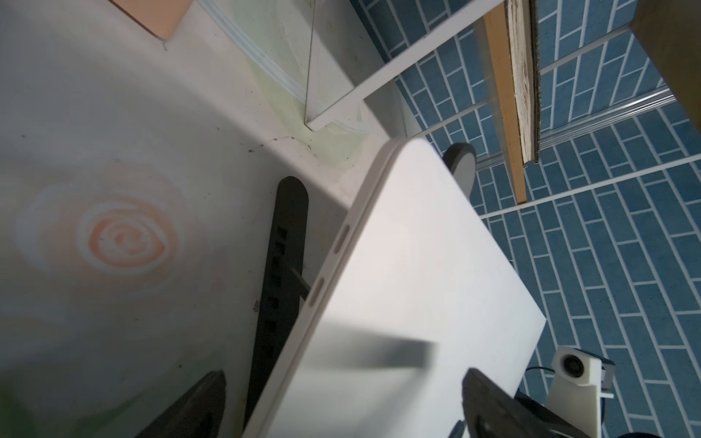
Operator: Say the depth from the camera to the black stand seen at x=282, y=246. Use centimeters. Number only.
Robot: 16.4
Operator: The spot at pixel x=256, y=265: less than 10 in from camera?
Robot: Yes
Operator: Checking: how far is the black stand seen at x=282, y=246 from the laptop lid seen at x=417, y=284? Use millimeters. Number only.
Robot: 103
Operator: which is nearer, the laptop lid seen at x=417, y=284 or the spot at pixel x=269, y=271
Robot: laptop lid seen at x=417, y=284
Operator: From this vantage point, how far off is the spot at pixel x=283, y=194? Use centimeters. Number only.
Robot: 17.7
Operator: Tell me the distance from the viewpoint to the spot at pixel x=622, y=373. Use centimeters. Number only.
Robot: 51.4
